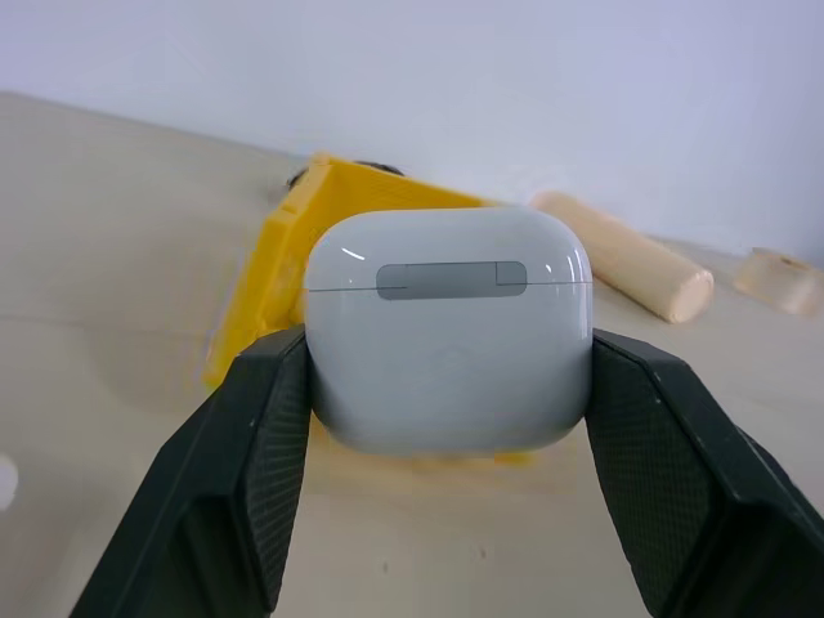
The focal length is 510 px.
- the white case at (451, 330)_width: 5.0 cm
